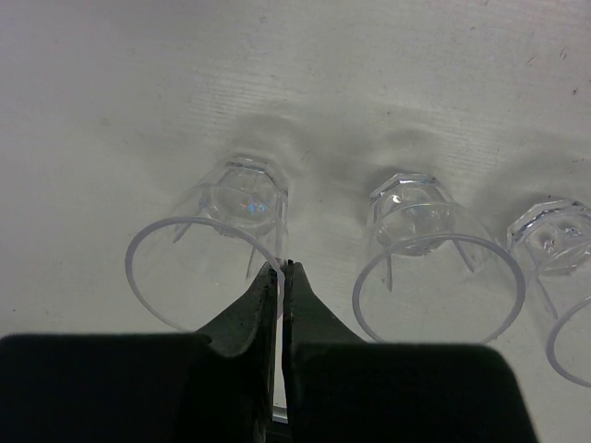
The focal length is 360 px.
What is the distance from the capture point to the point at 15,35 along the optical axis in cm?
17.0

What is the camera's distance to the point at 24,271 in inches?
10.15

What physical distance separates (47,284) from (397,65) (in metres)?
0.277

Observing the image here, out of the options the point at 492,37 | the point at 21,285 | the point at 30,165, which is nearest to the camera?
the point at 492,37

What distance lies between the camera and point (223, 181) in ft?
0.622

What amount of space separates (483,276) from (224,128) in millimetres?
172

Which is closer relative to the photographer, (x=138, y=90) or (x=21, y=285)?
(x=138, y=90)

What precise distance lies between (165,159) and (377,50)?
122 millimetres

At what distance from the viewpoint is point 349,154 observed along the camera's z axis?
0.184 metres

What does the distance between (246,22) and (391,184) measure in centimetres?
10.4

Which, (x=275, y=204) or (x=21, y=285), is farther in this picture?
(x=21, y=285)

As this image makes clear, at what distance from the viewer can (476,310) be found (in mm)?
230

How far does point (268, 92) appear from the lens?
172 millimetres

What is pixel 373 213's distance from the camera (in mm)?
199

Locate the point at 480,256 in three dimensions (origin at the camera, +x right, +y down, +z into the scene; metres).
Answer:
(0.104, 0.018, 0.208)

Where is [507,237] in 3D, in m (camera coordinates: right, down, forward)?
(0.115, 0.007, 0.199)

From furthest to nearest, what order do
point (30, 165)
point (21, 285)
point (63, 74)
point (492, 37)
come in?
point (21, 285)
point (30, 165)
point (63, 74)
point (492, 37)

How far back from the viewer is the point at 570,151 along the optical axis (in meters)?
0.171

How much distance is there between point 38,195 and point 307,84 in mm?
179

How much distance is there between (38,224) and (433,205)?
0.245 metres

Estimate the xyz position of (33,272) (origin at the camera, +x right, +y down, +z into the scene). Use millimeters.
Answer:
(-193, 35, 257)

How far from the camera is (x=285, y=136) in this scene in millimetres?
182

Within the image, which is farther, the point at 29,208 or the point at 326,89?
the point at 29,208
